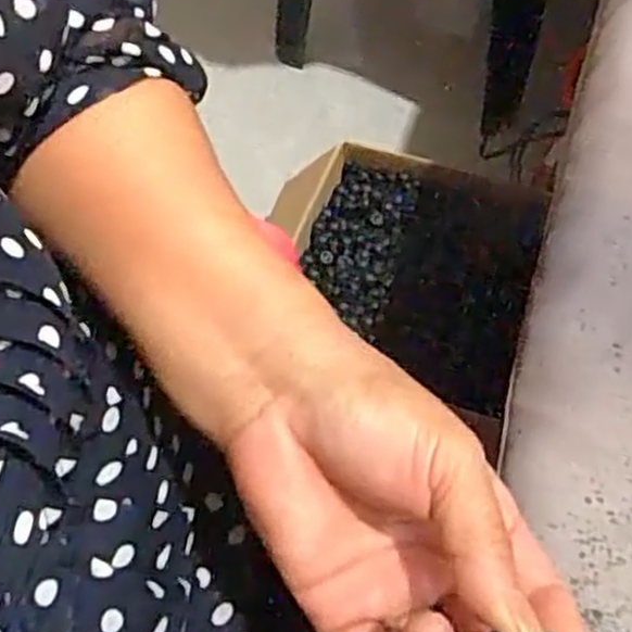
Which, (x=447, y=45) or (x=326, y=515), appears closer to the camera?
(x=326, y=515)

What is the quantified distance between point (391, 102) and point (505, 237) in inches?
15.83

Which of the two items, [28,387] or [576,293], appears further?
[576,293]

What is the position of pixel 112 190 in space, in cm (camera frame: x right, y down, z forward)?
(-7.4, -4.6, 30.2)

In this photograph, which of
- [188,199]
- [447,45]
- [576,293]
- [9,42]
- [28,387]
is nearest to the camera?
[28,387]

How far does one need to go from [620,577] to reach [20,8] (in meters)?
0.291

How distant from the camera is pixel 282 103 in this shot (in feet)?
3.815

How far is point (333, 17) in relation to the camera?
105.7cm

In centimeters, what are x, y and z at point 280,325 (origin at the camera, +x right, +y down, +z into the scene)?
(-1.2, 0.3, 27.7)

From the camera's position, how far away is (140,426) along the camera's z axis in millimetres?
323

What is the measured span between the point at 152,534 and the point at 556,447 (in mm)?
157

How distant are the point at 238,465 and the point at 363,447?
0.044m

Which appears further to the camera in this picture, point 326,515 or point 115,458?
point 115,458

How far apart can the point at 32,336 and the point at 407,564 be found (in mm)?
141

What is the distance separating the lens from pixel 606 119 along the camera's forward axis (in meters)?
0.395

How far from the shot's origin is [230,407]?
27.5 centimetres

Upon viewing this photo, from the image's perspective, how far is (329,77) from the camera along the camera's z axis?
1126 mm

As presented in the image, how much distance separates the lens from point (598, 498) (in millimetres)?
317

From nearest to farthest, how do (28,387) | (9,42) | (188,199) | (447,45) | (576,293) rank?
(28,387)
(9,42)
(188,199)
(576,293)
(447,45)

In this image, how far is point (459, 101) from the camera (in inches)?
41.29

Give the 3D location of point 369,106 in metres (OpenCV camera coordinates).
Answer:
(0.075, -0.291, 1.121)

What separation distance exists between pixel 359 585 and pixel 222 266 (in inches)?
4.58

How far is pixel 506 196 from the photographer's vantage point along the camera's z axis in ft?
2.558
